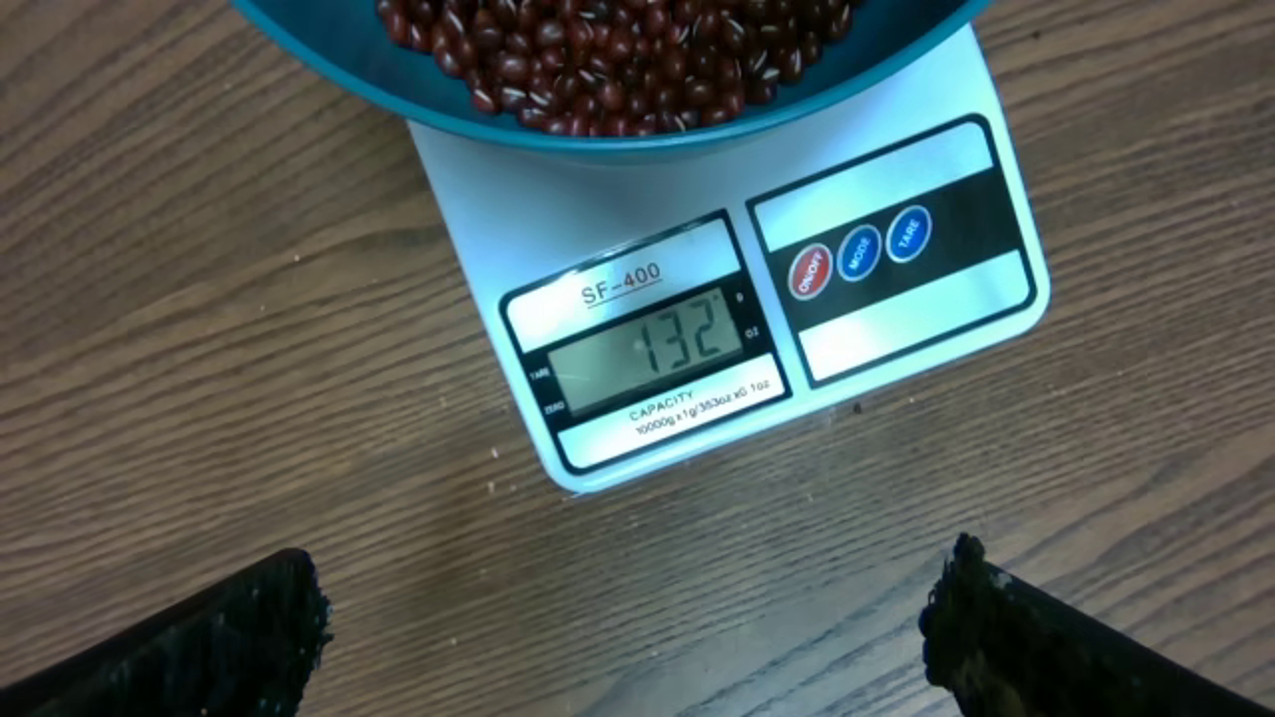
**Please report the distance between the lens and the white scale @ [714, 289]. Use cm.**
Its depth is about 18.0 cm.

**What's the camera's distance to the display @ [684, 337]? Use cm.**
I'd say 18.2 cm.

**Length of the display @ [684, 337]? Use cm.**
I'd say 5.1 cm.

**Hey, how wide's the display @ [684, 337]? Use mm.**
18 mm or so.

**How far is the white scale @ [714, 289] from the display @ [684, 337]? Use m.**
That's roughly 0.016 m.

